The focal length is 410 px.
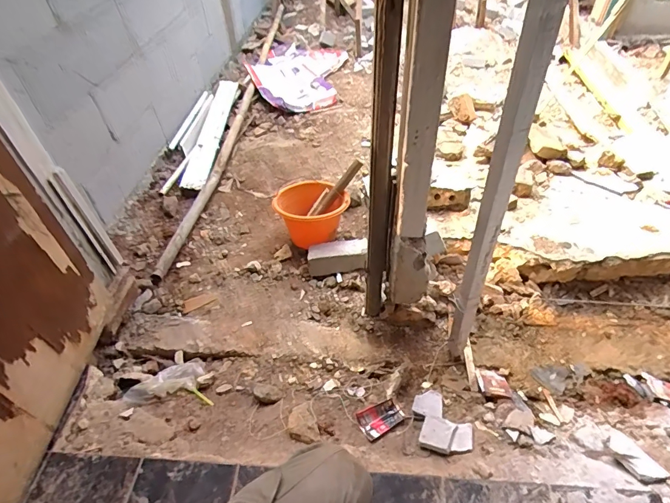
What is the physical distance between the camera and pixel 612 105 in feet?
6.95

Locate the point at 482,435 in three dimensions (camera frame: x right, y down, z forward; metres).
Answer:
(0.337, 0.418, 0.925)

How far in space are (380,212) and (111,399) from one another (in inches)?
30.91

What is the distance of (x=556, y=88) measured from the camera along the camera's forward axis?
2.26 meters

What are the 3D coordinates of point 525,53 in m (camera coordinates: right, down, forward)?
(0.260, -0.270, 0.554)

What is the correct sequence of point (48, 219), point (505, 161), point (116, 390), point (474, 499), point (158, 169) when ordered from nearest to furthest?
point (505, 161) → point (474, 499) → point (48, 219) → point (116, 390) → point (158, 169)

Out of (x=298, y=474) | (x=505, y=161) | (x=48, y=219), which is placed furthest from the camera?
(x=48, y=219)

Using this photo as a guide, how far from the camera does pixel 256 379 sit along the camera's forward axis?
3.564 ft

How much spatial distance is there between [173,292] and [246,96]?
1.22m

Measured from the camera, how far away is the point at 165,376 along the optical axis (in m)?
1.07

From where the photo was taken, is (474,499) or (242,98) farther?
(242,98)

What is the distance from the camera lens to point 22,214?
2.596 ft

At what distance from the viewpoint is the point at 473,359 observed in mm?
1106

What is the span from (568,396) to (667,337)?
1.219 ft

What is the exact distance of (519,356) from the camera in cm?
111.4

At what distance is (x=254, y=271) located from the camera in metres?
1.34

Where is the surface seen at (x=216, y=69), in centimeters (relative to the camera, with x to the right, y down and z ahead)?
(-65.7, -100.6, 224.7)

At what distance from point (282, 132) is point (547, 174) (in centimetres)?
122.8

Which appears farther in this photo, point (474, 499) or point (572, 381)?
point (572, 381)

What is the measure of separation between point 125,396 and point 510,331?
104.5 cm

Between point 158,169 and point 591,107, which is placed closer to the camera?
point 158,169

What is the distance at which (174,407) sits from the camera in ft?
3.40

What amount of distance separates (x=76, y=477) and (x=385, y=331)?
786 mm
